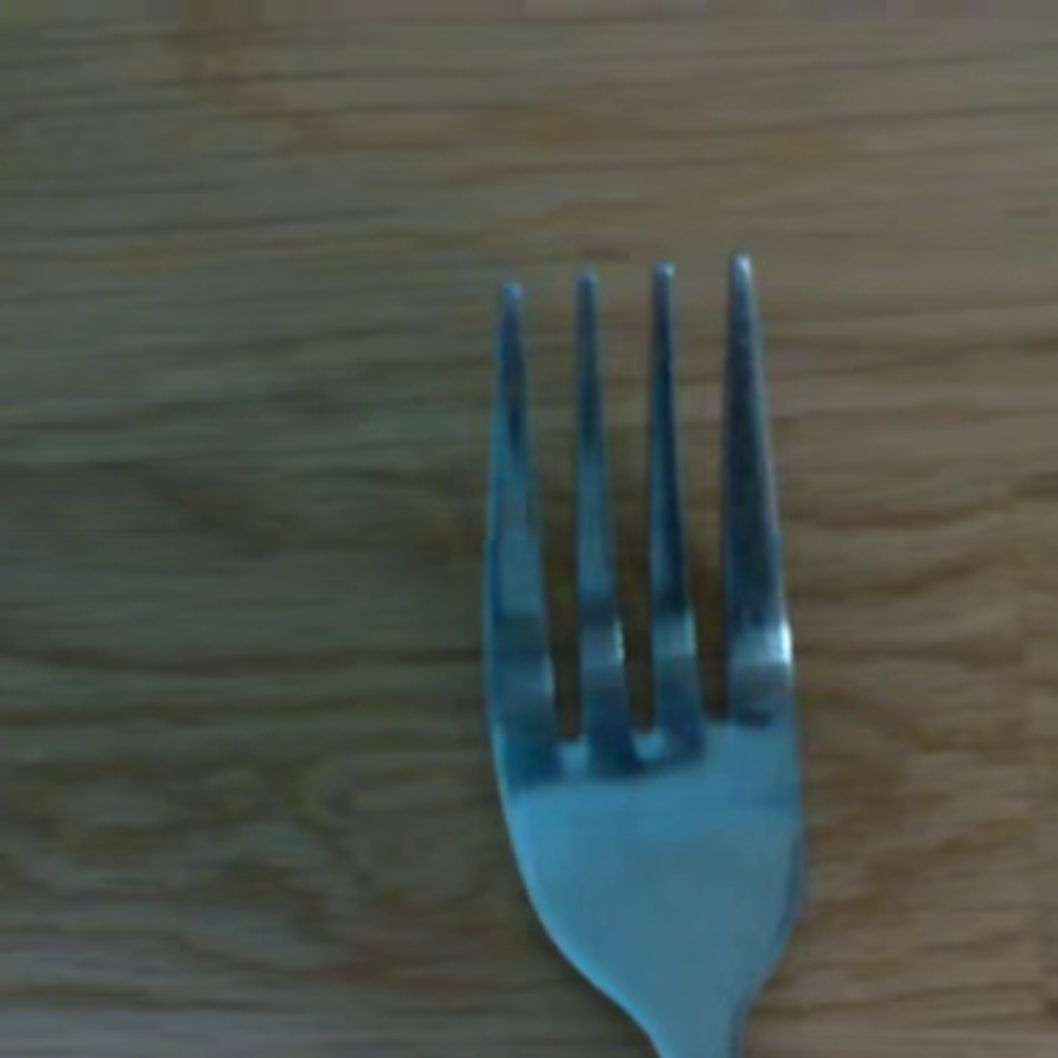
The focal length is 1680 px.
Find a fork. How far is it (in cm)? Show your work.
Position in the image: (654, 848)
Opposite edges: (506, 823), (800, 800)
Size in the image = √((800 − 506)² + (823 − 800)²) = 295 px
True size ≈ 2.7 cm
Distance from the camera = focal length × true size ÷ size in the image = 1680 × 2.7 ÷ 295 = 15.4 cm
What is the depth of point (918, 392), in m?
0.162
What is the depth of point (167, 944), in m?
0.153
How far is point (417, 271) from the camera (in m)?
0.163
